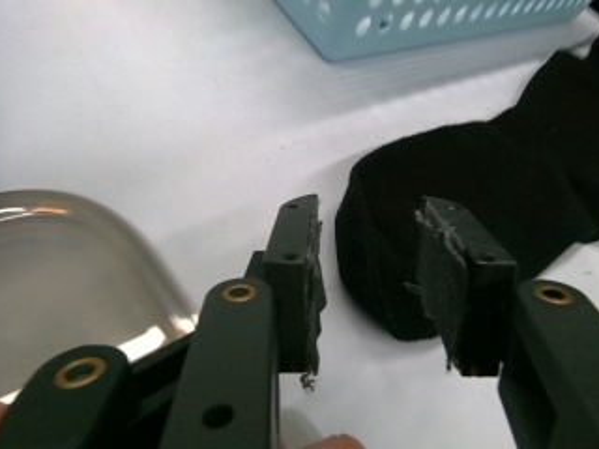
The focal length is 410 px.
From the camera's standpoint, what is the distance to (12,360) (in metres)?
0.107

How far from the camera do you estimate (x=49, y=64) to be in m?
0.162

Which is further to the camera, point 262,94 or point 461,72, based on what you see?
point 461,72

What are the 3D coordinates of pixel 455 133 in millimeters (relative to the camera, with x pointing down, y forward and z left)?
(-45, 196, -78)

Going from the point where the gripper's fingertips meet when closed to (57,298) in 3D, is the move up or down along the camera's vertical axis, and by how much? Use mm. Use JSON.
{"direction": "down", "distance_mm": 19}

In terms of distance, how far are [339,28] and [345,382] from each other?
156mm

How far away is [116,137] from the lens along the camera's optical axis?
6.00 inches

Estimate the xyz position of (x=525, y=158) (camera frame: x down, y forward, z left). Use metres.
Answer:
(-0.035, 0.203, -0.118)

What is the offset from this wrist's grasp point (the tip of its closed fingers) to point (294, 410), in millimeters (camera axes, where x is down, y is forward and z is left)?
(52, 7, 19)

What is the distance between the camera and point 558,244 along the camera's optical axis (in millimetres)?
181

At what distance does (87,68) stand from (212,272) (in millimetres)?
100

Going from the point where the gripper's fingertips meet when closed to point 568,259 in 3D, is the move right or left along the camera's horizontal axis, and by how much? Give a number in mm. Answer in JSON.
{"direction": "right", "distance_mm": 106}

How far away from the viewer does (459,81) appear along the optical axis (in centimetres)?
23.0

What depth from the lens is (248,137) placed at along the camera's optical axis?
0.551ft

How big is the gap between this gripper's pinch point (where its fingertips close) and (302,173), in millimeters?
62

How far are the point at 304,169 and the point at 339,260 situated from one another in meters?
0.045

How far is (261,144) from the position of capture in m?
0.167

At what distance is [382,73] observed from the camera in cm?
21.4

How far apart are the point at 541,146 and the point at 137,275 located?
213 millimetres

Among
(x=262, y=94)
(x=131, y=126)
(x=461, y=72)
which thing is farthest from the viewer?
(x=461, y=72)

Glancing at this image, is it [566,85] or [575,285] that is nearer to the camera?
[575,285]

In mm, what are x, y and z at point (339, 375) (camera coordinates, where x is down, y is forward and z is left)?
(47, 126, -13)

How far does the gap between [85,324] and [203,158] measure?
7.1 cm

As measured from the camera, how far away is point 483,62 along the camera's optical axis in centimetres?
25.0

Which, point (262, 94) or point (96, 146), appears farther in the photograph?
point (262, 94)

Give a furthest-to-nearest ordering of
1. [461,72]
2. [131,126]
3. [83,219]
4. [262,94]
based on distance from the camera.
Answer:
[461,72], [262,94], [131,126], [83,219]
